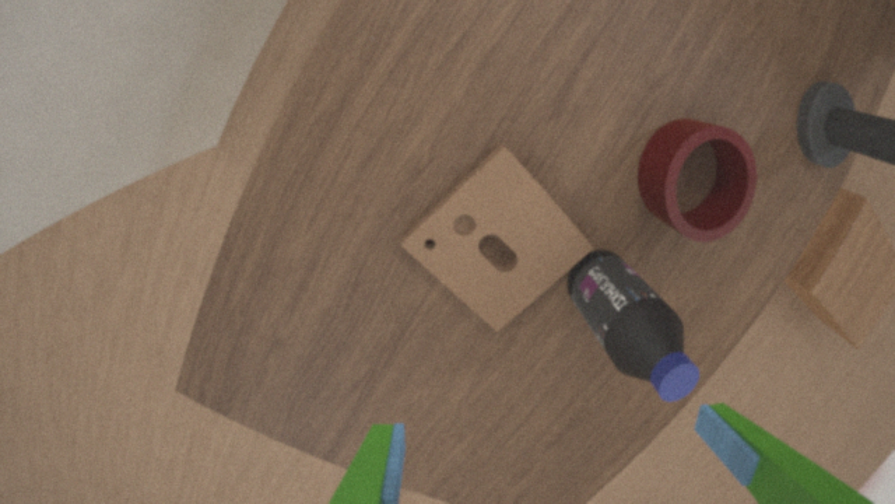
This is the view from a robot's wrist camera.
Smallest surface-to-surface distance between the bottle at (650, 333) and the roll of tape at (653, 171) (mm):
48
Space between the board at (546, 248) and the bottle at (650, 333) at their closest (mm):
6
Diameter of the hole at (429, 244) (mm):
9
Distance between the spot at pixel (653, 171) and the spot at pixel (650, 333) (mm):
133
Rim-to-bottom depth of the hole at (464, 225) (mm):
7
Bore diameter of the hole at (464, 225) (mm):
18
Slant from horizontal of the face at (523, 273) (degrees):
1
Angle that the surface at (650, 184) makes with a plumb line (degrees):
0
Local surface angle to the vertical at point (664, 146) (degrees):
0
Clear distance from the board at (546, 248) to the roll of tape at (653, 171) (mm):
61
